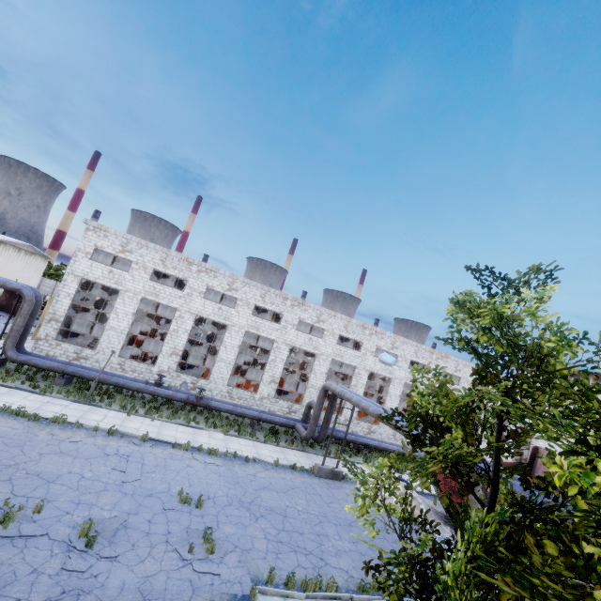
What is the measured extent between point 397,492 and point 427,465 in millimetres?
15758

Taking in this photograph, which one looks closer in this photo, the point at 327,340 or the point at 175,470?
the point at 175,470

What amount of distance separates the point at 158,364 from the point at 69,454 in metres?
12.7

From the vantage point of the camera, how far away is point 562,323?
5352 millimetres

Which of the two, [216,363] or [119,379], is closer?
[119,379]

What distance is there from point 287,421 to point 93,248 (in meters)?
20.6

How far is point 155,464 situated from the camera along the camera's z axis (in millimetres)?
13797

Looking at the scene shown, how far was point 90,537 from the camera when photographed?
846cm

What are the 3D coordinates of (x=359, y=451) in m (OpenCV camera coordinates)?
(4.99, 12.81, 25.53)

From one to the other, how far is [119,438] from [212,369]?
1128 centimetres

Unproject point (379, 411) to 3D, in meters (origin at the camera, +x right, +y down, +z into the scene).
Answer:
(3.99, 5.60, 15.12)

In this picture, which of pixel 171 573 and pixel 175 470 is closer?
pixel 171 573

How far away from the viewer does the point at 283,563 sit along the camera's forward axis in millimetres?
10250

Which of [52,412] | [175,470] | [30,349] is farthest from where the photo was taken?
[30,349]

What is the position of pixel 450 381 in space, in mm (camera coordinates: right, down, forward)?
(2726, 1478, 5469)

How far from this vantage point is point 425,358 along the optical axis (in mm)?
33375

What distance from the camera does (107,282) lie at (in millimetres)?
24031

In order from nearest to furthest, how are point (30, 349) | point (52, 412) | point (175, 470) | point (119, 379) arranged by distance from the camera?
point (175, 470) → point (52, 412) → point (119, 379) → point (30, 349)

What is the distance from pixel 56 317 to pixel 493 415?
28044 mm

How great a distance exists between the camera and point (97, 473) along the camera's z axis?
464 inches

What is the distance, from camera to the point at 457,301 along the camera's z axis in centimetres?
614

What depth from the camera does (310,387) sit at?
1144 inches

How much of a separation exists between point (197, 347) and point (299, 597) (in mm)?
55207
